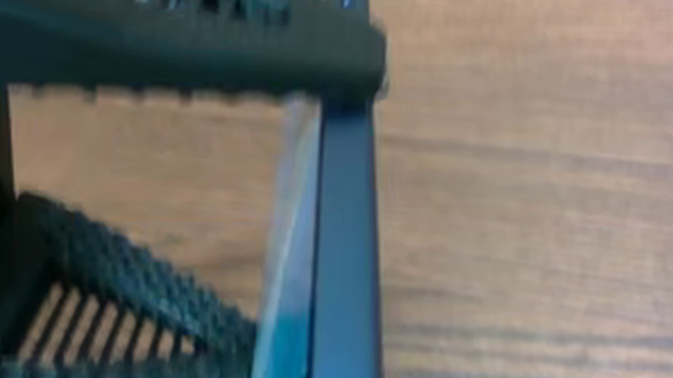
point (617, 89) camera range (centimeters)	40
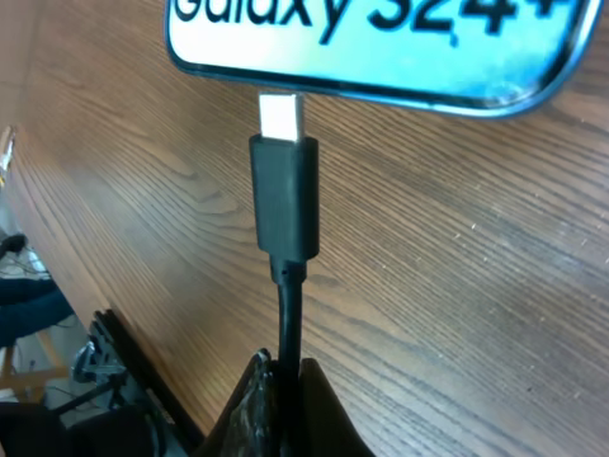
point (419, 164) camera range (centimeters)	26
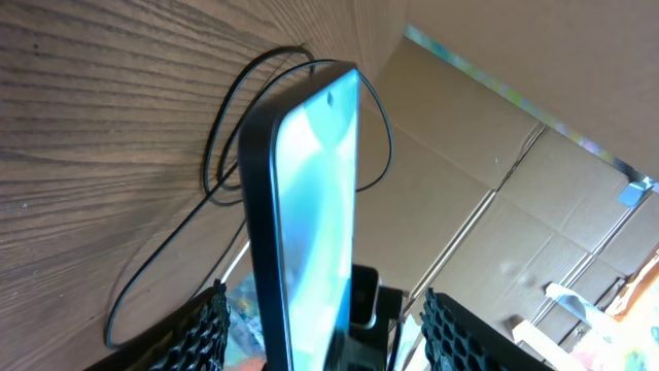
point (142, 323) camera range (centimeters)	40
